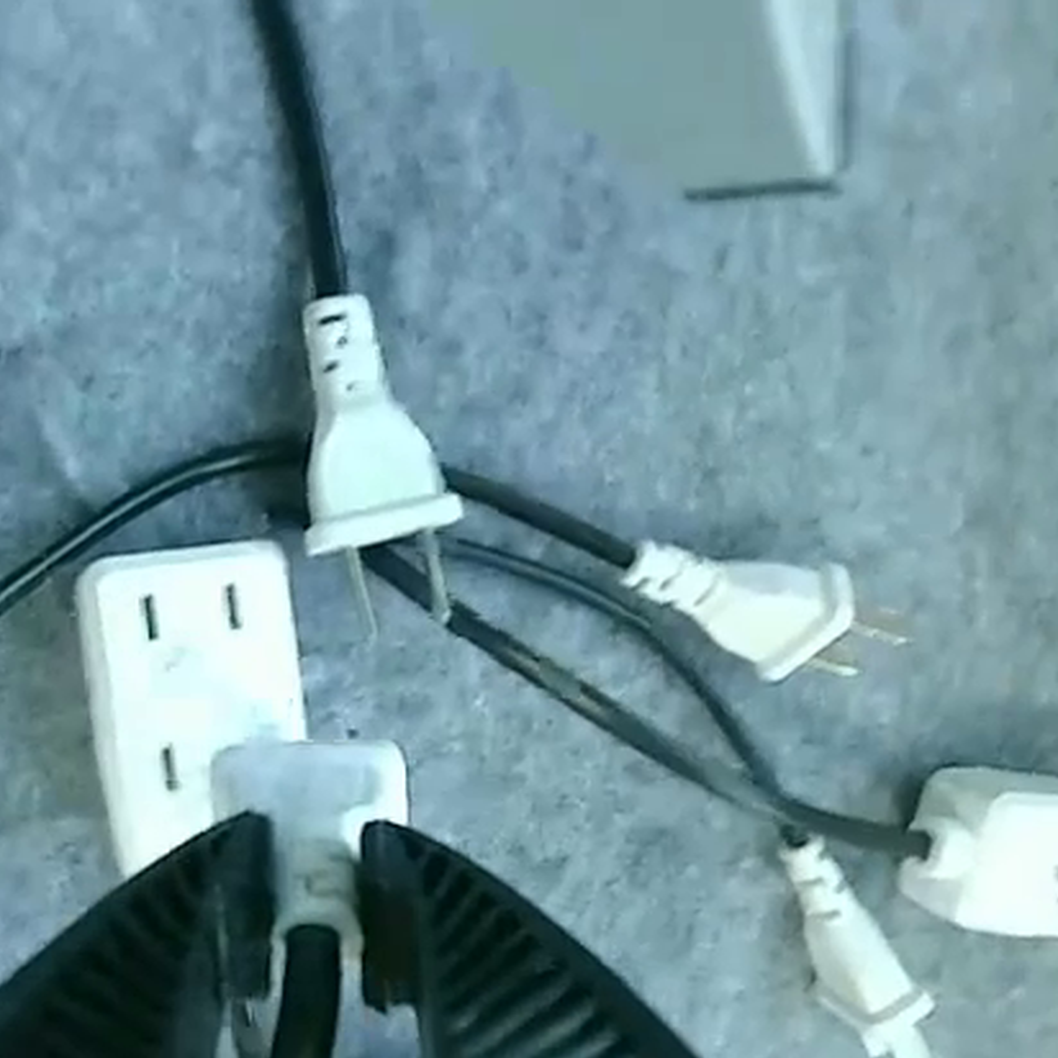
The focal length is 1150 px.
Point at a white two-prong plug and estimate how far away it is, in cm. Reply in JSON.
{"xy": [301, 789], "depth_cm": 13.5}
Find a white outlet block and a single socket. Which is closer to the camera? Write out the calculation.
White outlet block: at (188, 676), depth ≈ 16.7 cm
Single socket: at (1033, 856), depth ≈ 22.7 cm
Compare the depths: 16.7 < 22.7
Closer to the camera: white outlet block
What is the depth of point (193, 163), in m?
0.174
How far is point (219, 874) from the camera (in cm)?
11.4
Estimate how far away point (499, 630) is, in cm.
18.9
